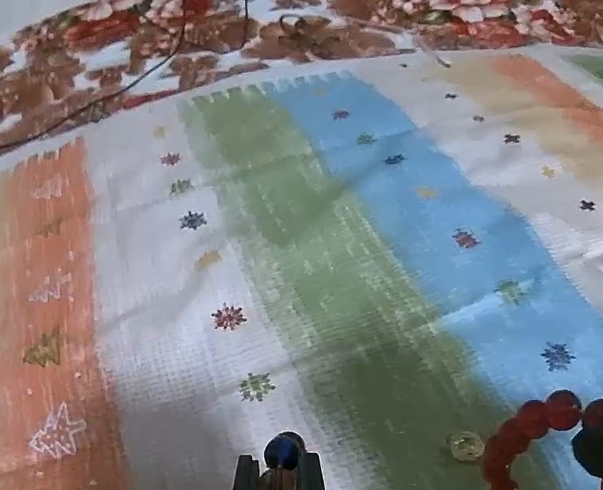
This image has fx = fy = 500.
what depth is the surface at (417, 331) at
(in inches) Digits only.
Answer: 12.4
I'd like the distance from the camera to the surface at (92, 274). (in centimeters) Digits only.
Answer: 37.3
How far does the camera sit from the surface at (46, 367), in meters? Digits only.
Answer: 0.306
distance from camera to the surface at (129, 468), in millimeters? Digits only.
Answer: 249
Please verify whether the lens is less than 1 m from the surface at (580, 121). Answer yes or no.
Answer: yes
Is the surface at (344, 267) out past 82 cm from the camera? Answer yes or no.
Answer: no
